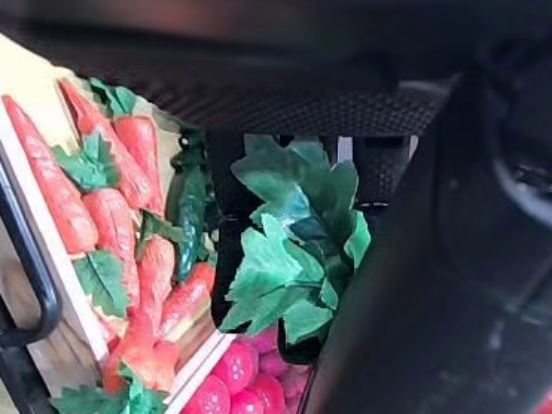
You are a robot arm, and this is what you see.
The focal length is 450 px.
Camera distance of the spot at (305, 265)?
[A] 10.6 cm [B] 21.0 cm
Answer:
A
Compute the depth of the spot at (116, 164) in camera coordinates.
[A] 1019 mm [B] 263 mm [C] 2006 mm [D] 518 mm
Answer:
D
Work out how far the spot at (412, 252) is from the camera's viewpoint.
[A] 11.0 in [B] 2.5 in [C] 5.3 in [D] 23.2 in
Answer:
B
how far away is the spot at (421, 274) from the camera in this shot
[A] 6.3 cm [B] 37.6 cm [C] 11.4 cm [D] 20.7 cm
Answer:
A
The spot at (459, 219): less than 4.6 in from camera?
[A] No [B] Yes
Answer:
B
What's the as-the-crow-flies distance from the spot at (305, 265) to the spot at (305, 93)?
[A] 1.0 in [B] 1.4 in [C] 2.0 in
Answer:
C
